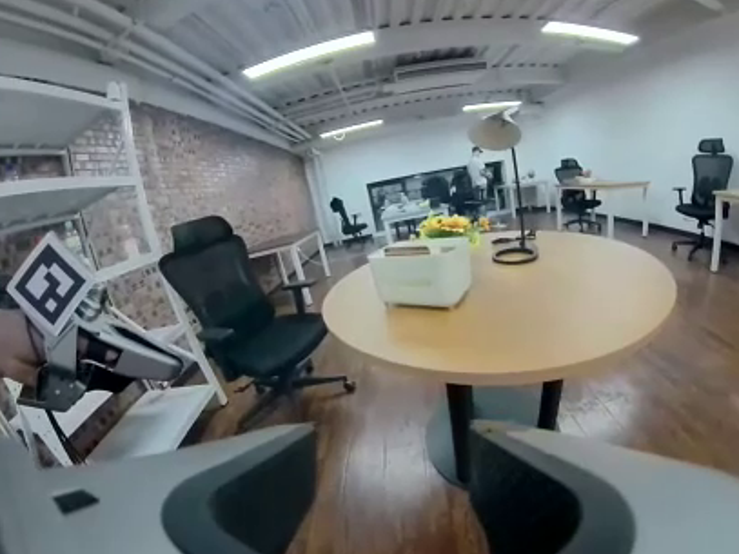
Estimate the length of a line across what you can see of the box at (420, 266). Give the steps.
Physical size ≈ 13.7 cm
Opposite edges: (418, 238), (425, 305)
Apparent size = √((425 - 418)² + (305 - 238)²) = 67 px
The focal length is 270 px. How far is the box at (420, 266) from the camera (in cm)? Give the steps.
Depth = focal length × physical size / apparent size = 270 × 13.7 / 67 = 55.2 cm
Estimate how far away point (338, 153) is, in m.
5.289
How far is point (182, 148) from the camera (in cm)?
216.0
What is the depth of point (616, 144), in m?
3.134
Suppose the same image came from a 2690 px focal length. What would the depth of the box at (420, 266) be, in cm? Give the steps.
Depth = focal length × physical size / apparent size = 2690 × 13.7 / 67 = 550.0 cm
